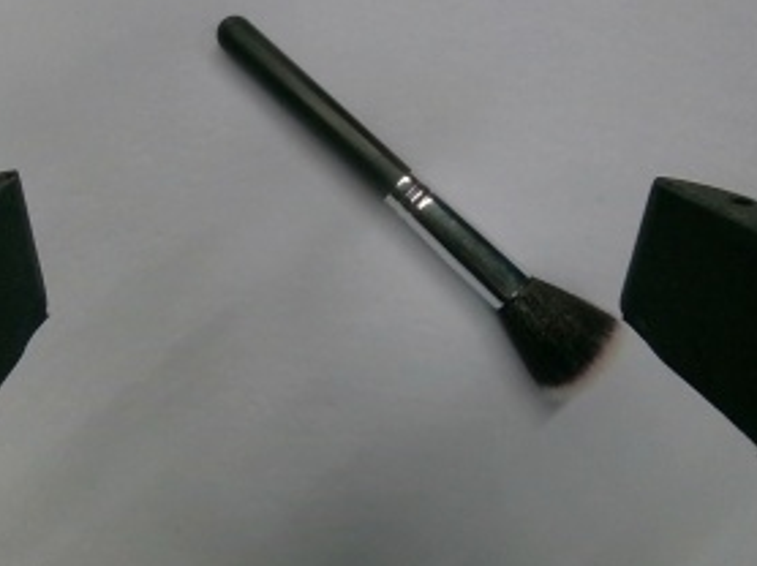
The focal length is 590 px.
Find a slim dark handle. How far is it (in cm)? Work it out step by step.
Position in the image: (249, 47)
Edges: (223, 21), (396, 183)
Span in the image = √((396 − 223)² + (183 − 21)²) = 237 px
Physical span ≈ 7.3 cm
Distance = focal length × physical span / span in the image = 590 × 7.3 / 237 = 18.2 cm
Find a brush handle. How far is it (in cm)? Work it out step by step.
Position in the image: (475, 257)
Edges: (221, 27), (514, 295)
Span in the image = √((514 − 221)² + (295 − 27)²) = 397 px
Physical span ≈ 11.8 cm
Distance = focal length × physical span / span in the image = 590 × 11.8 / 397 = 17.5 cm
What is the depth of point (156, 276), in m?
0.174
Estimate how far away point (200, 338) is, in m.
0.171
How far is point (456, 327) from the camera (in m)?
0.174
